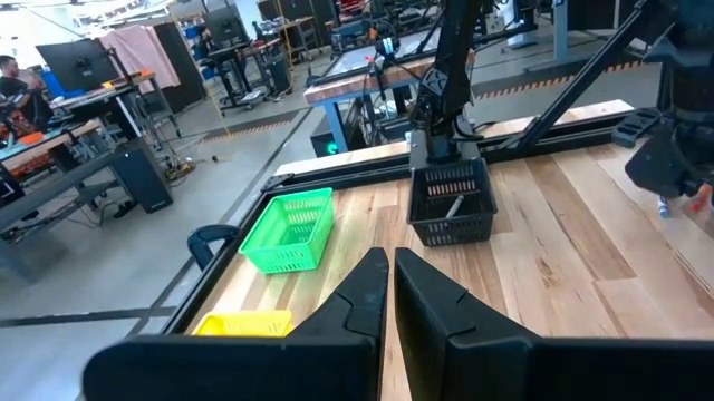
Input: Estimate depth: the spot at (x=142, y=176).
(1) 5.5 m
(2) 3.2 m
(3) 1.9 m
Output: (2)
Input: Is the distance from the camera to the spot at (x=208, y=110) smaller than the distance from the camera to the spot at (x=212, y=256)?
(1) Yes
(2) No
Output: (2)
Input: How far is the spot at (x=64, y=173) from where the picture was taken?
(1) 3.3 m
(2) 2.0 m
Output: (1)
